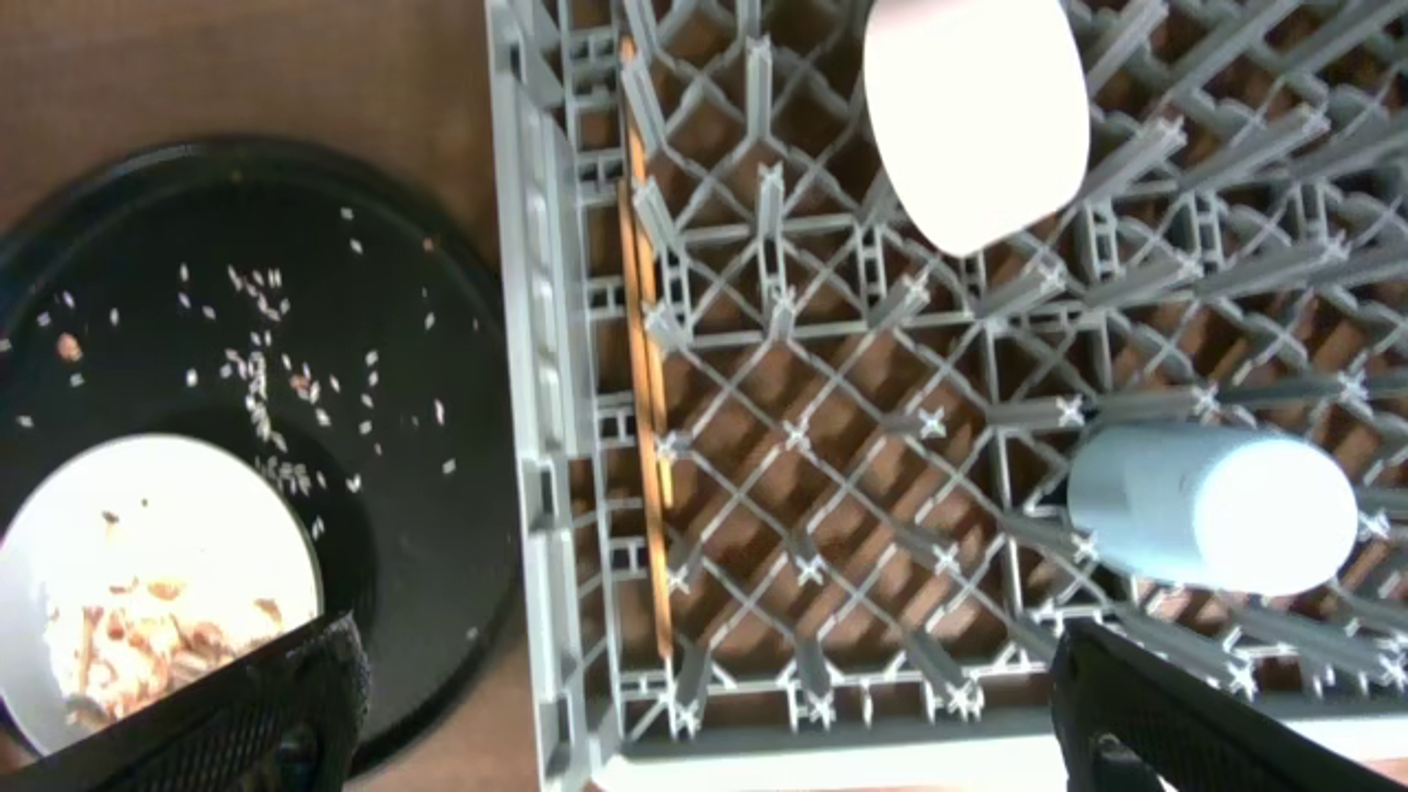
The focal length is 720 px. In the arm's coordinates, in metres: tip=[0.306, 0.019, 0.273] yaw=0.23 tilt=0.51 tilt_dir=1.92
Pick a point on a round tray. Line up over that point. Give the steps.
Round tray: at (207, 210)
Going straight down, the gripper lands at: (736, 505)
Error right in the picture ~ -0.303 m
Error up in the picture ~ 0.163 m
Picture right, in the arm's axes = (cos(yaw), sin(yaw)) = (cos(0.23), sin(0.23)) = (0.974, 0.228)
Picture up, in the arm's axes = (-sin(yaw), cos(yaw)) = (-0.228, 0.974)
Move = error right * picture right + error up * picture up = -0.303 * (0.974, 0.228) + 0.163 * (-0.228, 0.974) = (-0.332, 0.090) m
New position = tip + move = (0.306, 0.019) + (-0.332, 0.090) = (-0.026, 0.109) m
Distance to move = sqrt((-0.332)**2 + 0.090**2) = 0.344 m
Lined up before moving (within 0.02 m)? 0.344 >= 0.02, so no
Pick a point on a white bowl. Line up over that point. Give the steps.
White bowl: at (236, 540)
Going straight down, the gripper lands at: (736, 505)
Error right in the picture ~ -0.271 m
Error up in the picture ~ -0.023 m
Picture right, in the arm's axes = (cos(yaw), sin(yaw)) = (cos(0.23), sin(0.23)) = (0.974, 0.228)
Picture up, in the arm's axes = (-sin(yaw), cos(yaw)) = (-0.228, 0.974)
Move = error right * picture right + error up * picture up = -0.271 * (0.974, 0.228) + (-0.023) * (-0.228, 0.974) = (-0.259, -0.084) m
New position = tip + move = (0.306, 0.019) + (-0.259, -0.084) = (0.047, -0.065) m
Distance to move = sqrt((-0.259)**2 + (-0.084)**2) = 0.272 m
Lined up before moving (within 0.02 m)? 0.272 >= 0.02, so no
